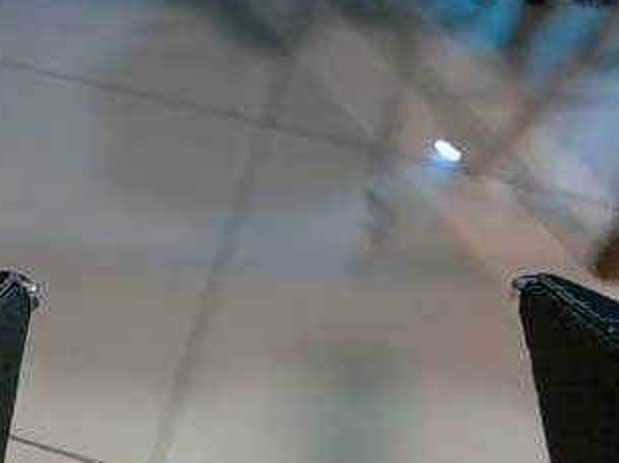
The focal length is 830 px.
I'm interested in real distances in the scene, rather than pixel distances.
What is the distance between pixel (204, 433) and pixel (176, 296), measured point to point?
My estimate is 171mm.
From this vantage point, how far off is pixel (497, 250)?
It's roughly 1075mm from the lens.
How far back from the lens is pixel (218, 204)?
1060mm from the camera.
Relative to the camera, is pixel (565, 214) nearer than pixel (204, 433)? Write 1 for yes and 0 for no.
0
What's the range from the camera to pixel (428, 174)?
Looks like 1144mm.
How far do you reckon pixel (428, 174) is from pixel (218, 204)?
It's about 294mm.
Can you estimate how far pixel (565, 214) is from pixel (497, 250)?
Looks like 126mm.
